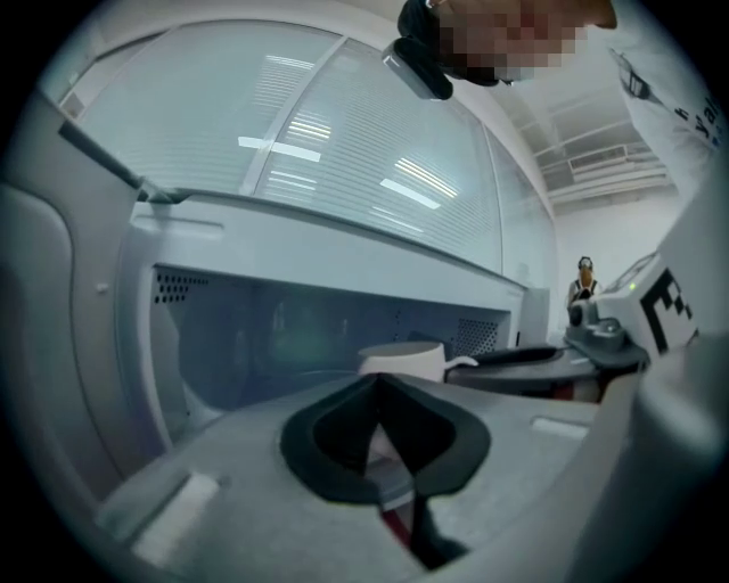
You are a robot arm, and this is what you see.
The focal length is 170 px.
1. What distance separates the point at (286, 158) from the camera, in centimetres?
Somewhere near 33.4 cm.
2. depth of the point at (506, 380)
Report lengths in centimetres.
It's roughly 8.1 cm from the lens.
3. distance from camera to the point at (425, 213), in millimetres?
Roughly 560 mm.
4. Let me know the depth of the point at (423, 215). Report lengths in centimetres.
The depth is 55.4 cm.
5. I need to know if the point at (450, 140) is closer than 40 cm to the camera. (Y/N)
N
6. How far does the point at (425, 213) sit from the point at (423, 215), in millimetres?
It's about 18 mm.
